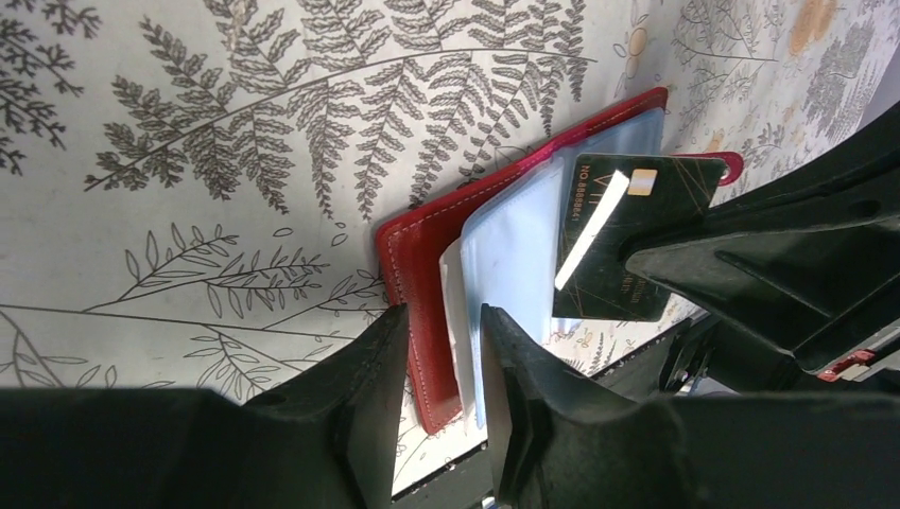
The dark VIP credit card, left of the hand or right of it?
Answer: right
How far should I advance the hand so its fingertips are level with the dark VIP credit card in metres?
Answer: 0.049
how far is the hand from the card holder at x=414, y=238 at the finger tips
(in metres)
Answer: 0.028
